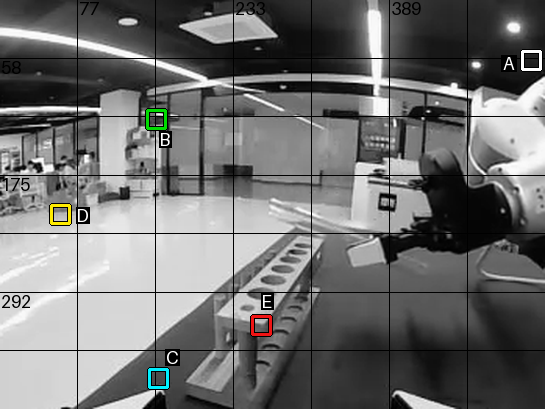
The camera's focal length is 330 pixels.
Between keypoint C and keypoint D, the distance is 20 feet.
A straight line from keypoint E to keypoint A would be 16 feet long.
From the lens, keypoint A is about 10 feet away.
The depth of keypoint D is 17 feet.
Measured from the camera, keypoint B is 21 feet away.
